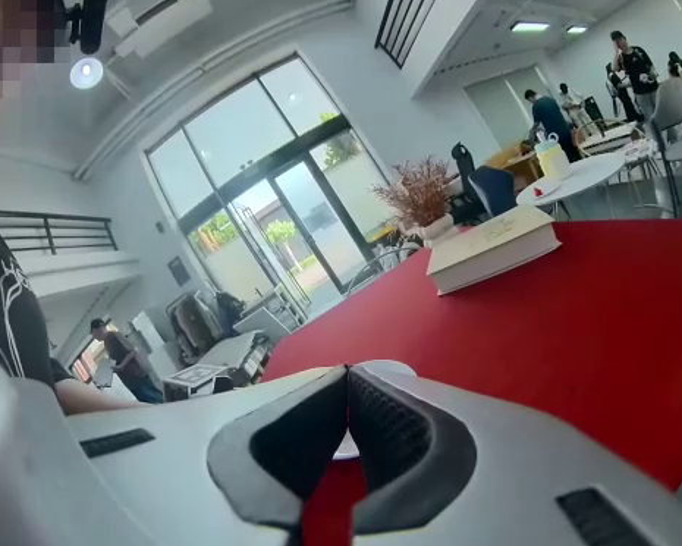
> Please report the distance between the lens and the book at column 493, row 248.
0.30 m.
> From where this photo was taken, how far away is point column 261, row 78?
3.13 m.
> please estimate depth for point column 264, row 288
3.60 m.
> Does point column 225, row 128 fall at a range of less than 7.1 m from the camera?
Yep.
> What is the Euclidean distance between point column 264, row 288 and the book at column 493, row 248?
3.64 m.
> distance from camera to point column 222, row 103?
3.15 m.
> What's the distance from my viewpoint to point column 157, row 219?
3.08 m.
